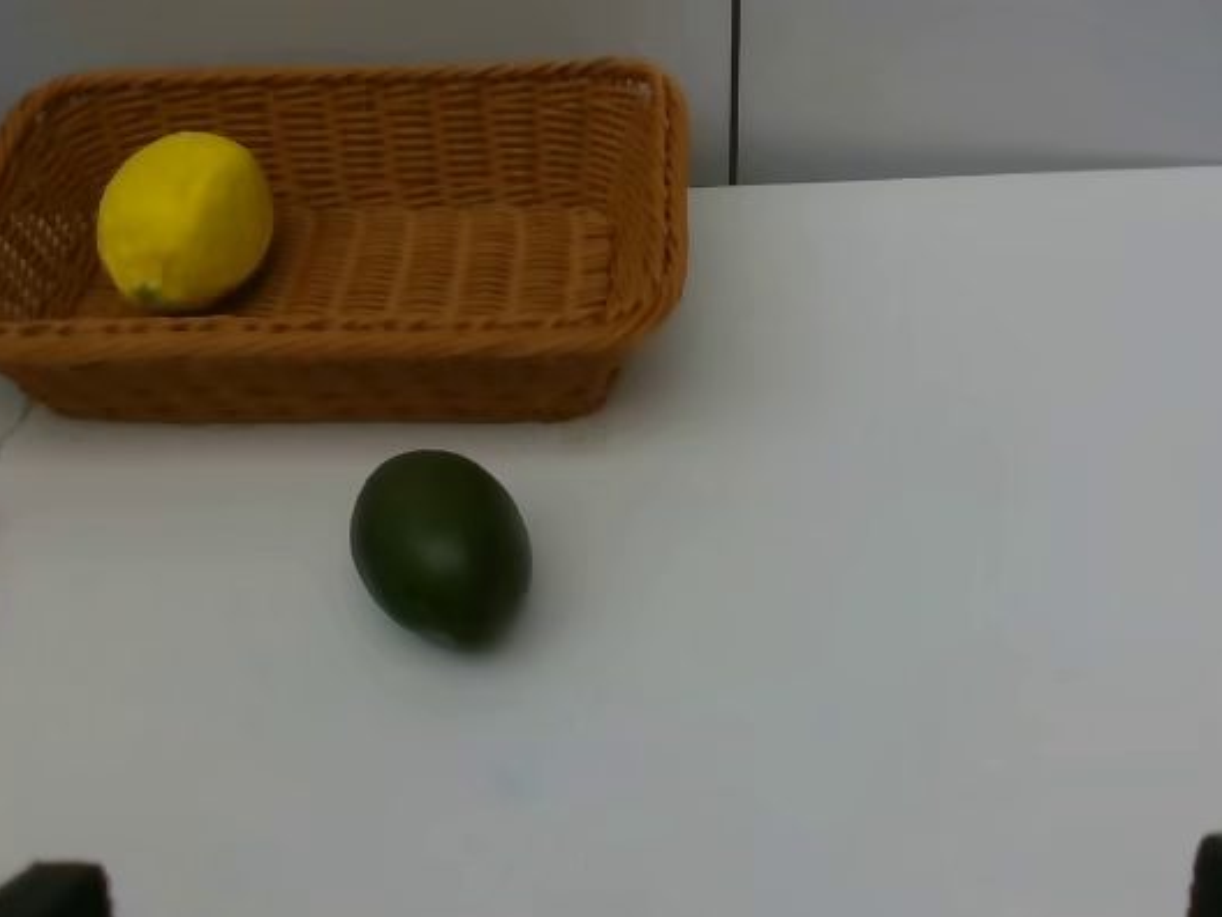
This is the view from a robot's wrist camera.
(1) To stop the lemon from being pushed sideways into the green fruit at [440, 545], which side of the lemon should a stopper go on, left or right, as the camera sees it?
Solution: right
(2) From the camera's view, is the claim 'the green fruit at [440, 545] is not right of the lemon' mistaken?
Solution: yes
